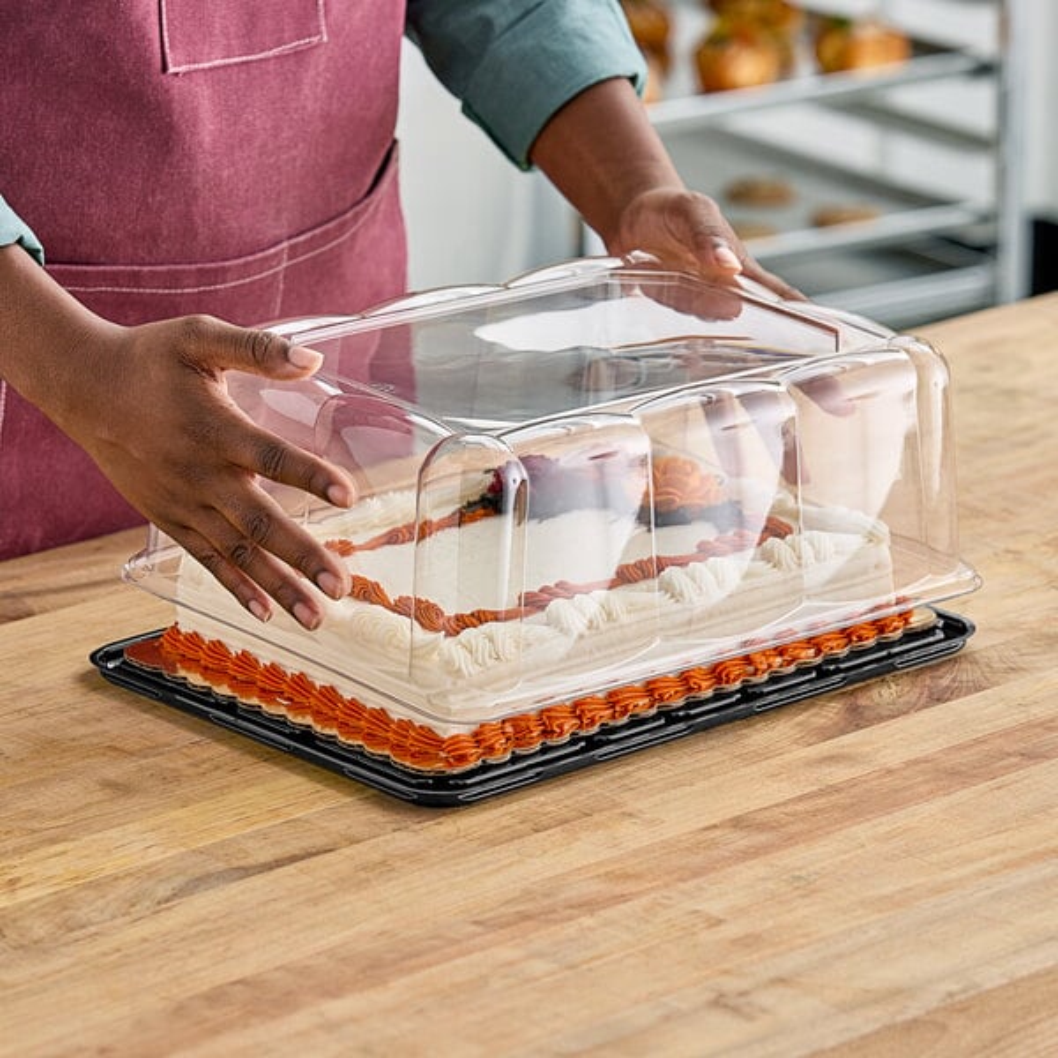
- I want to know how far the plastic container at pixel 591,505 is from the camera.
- roughly 5.3 feet
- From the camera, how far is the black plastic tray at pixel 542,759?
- roughly 5.3 feet
